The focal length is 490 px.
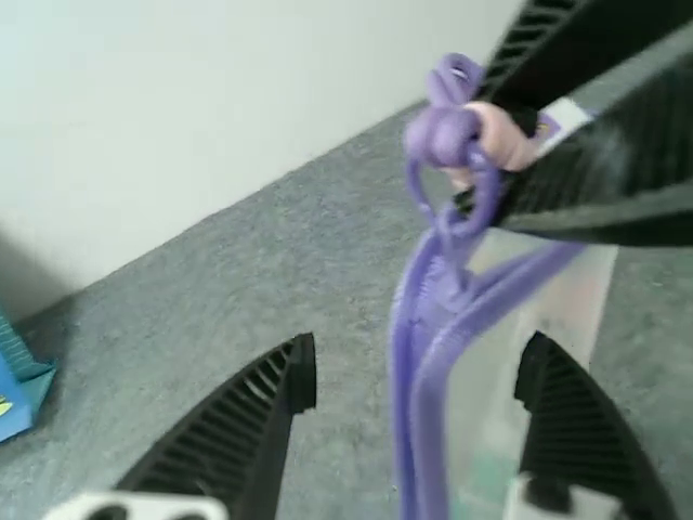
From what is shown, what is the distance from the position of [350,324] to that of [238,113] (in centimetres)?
24.8

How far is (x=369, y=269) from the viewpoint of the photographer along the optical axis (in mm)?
363

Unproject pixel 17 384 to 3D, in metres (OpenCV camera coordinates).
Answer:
(-0.239, 0.097, 0.370)

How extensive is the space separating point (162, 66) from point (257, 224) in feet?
0.651

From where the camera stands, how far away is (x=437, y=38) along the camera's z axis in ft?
1.534

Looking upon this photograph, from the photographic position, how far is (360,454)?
30.4cm

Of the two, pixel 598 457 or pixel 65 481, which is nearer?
pixel 598 457

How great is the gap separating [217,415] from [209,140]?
1.325ft

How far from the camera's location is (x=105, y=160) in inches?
18.64

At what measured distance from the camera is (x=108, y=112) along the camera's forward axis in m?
0.489

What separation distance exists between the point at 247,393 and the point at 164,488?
2.6 cm

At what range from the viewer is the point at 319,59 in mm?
484

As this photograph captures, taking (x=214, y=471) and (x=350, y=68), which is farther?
(x=350, y=68)

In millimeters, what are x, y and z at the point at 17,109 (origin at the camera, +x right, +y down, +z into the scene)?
(-294, -134, 456)

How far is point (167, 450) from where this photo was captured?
89mm

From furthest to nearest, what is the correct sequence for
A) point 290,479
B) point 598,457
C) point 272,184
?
point 272,184 > point 290,479 > point 598,457

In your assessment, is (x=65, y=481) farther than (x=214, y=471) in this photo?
Yes

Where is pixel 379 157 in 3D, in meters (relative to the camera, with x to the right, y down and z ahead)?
(0.036, -0.081, 0.410)

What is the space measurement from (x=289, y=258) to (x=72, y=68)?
0.271 m

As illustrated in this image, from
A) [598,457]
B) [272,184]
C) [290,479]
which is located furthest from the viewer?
[272,184]

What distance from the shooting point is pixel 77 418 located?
352 mm

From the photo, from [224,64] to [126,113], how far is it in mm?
110

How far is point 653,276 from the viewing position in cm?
32.1
